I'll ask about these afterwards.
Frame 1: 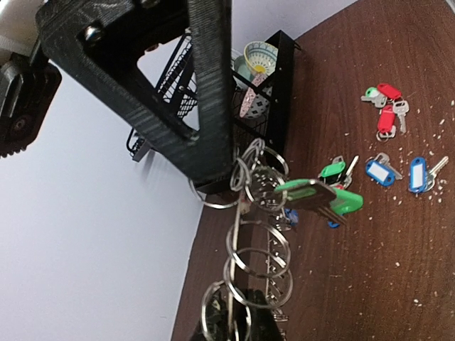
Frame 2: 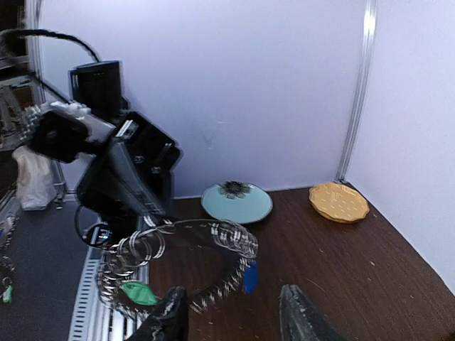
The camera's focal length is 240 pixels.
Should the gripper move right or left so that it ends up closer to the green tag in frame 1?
Right
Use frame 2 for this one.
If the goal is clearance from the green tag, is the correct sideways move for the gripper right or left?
Right
